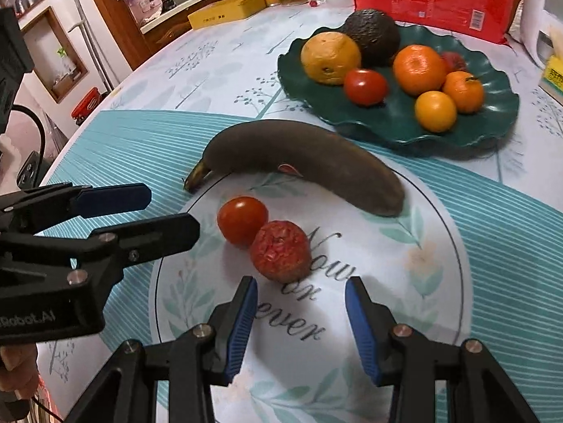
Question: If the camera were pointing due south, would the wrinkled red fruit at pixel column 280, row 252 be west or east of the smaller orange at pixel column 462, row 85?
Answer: east

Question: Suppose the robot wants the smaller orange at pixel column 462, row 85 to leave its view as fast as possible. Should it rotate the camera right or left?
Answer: left

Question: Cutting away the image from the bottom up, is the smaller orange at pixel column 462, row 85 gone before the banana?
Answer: no

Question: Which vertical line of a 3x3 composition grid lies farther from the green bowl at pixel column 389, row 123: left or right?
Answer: left

